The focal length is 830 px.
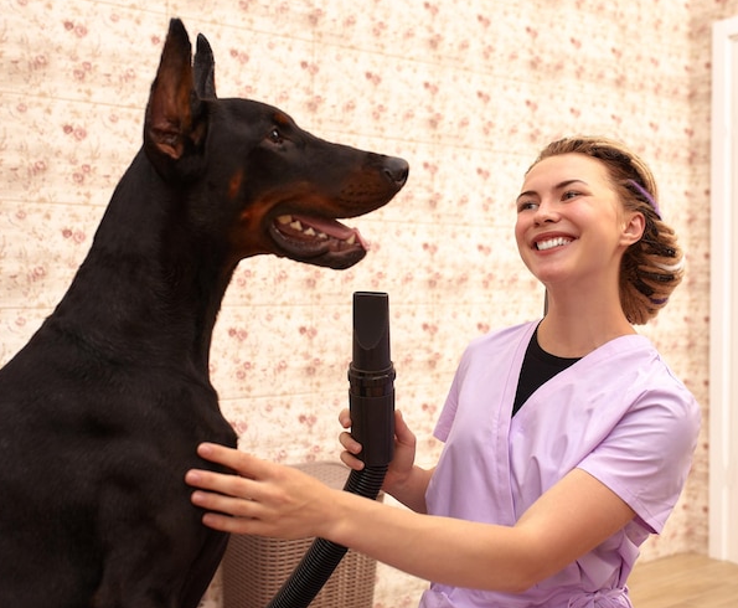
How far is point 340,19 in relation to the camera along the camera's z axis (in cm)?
286

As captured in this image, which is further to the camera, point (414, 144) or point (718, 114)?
point (718, 114)

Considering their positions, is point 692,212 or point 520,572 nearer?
point 520,572

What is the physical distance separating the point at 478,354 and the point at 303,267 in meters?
1.30

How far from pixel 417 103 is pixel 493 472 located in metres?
1.98

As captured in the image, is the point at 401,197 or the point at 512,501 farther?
the point at 401,197

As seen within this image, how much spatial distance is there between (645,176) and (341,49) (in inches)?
63.6

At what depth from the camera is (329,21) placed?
2.84 metres

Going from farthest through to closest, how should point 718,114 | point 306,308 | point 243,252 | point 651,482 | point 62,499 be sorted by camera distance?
point 718,114
point 306,308
point 651,482
point 243,252
point 62,499

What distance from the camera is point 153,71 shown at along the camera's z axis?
2474 millimetres

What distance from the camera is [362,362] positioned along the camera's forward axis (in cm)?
119

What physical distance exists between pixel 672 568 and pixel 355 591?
185cm

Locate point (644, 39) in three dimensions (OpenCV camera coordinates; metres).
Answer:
(1.27, -1.23, 3.82)

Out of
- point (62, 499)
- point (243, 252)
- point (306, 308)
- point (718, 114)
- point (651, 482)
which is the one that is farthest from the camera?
point (718, 114)

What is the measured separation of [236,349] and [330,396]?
1.35 ft

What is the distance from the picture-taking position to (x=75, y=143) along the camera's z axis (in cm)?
236

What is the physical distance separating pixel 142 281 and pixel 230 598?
73.6 inches

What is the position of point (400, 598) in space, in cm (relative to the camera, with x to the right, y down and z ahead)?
(12, 110, 308)

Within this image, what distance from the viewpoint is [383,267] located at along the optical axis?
118 inches

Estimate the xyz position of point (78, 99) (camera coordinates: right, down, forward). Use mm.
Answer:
(-829, -583, 2361)

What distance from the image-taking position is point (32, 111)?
229 centimetres

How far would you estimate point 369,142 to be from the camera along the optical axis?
9.66 ft

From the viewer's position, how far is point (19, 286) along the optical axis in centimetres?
230
